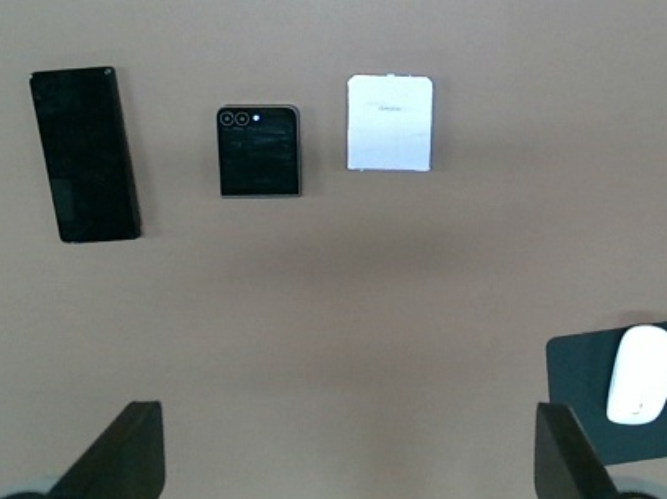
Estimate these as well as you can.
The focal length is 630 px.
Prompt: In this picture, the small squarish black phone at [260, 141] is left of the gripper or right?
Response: left

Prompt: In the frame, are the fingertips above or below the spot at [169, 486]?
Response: Above

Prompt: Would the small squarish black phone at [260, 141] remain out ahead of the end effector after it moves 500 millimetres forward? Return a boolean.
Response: False

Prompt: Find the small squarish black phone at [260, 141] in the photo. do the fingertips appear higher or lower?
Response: Lower

